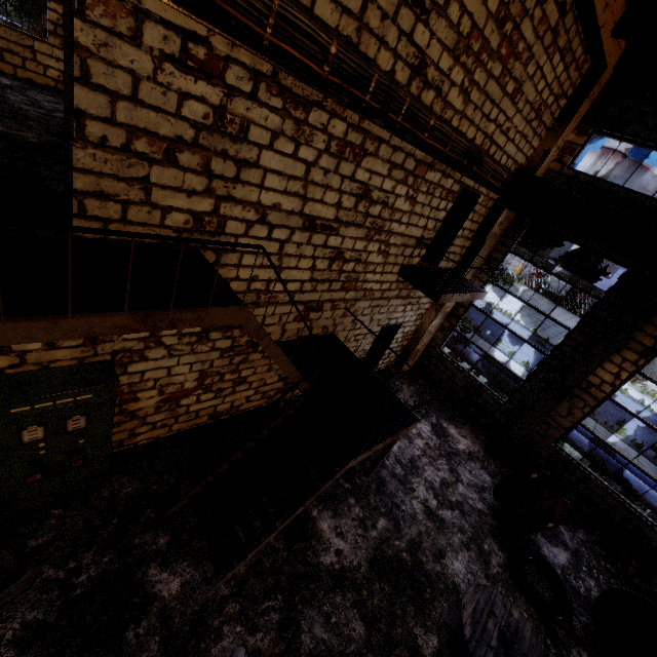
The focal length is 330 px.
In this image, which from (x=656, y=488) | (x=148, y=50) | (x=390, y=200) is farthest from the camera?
(x=656, y=488)

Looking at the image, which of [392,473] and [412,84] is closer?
[412,84]

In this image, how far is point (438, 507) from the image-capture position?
814cm

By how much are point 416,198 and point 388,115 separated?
7.31 feet

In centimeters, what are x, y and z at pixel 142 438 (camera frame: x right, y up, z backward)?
(-367, -218, -648)

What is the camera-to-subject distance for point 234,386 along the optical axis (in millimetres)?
7297

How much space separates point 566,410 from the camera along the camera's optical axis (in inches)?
380

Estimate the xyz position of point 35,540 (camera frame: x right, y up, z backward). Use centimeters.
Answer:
(-428, -310, -480)

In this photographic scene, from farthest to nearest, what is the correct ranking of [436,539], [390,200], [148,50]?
1. [436,539]
2. [390,200]
3. [148,50]

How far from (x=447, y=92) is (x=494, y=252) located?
6.05 metres

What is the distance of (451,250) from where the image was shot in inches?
386

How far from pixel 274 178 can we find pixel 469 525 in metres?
8.84

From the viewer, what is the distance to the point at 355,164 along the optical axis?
5.54 meters

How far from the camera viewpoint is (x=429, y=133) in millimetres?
6062

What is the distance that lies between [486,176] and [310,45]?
6018 mm

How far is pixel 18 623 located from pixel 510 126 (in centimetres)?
1227

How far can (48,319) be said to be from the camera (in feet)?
8.87

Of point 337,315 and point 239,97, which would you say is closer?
point 239,97

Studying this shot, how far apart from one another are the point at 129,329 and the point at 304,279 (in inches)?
148

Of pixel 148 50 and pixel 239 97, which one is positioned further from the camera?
pixel 239 97

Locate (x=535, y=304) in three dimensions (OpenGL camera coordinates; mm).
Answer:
(23338, 2722, -37062)

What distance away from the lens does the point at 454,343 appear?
49.5 feet

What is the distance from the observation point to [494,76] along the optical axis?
631 cm
